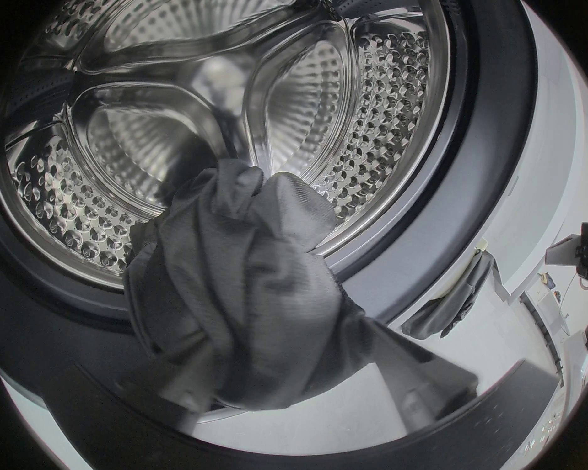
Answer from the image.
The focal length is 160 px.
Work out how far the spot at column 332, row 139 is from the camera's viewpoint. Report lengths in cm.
about 30.2 centimetres
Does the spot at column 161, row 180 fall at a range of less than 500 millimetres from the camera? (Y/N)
Y
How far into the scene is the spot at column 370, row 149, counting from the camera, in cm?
about 24.9 centimetres
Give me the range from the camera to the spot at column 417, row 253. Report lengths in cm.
about 11.0 centimetres
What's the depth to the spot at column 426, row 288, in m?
about 0.094 metres
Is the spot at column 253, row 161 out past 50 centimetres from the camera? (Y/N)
N
